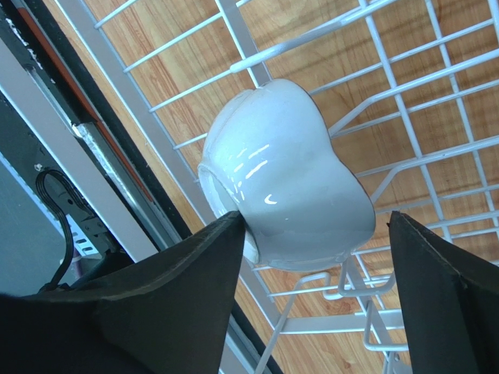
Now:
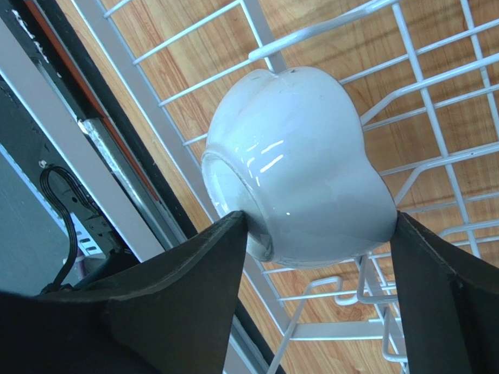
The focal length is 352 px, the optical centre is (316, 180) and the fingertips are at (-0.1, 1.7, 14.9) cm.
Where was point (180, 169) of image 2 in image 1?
[171, 172]
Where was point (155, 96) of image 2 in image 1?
[146, 102]
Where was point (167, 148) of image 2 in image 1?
[158, 152]
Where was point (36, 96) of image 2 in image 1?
[29, 102]
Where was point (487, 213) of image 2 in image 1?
[465, 209]
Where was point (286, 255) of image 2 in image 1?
[274, 255]
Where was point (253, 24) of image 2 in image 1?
[235, 36]
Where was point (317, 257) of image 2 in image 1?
[305, 256]
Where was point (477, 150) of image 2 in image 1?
[448, 151]
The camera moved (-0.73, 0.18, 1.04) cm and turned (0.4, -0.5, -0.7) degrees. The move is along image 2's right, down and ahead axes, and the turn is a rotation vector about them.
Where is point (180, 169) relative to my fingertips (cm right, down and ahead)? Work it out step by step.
Same point in image 1: (171, 172)
Lens distortion: small
With the camera's turn undone = (171, 172) rotated by (-0.4, 0.5, 0.7) degrees = (175, 173)
Shift in x = 175 − 180 = -5 px, too small to triangulate
Depth ≈ 20.8 cm
Right of the camera = (x − centre x) × depth / focal length = (180 − 316) × 20.8 / 352 = -8.0 cm
Down from the camera = (y − centre y) × depth / focal length = (169 − 180) × 20.8 / 352 = -0.7 cm
Offset = (right, down, depth) − fingertips = (-8.0, -0.7, 20.8) − (-0.1, 1.7, 14.9) = (-7.9, -2.4, 5.9) cm
Is that point where the fingertips would close? no
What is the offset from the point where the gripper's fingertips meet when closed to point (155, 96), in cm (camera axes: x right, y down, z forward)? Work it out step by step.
Same point in image 1: (146, 102)
Lens distortion: small
With the camera's turn undone = (146, 102) rotated by (-0.4, 0.5, 0.7) degrees = (151, 103)
Shift in y = 103 − 96 = 7 px, too small to triangulate
Depth ≈ 20.3 cm
Right of the camera = (x − centre x) × depth / focal length = (155 − 316) × 20.3 / 352 = -9.3 cm
Down from the camera = (y − centre y) × depth / focal length = (96 − 180) × 20.3 / 352 = -4.8 cm
Offset = (right, down, depth) − fingertips = (-9.3, -4.8, 20.3) − (-0.1, 1.7, 14.9) = (-9.2, -6.5, 5.4) cm
Is that point where the fingertips would close? no
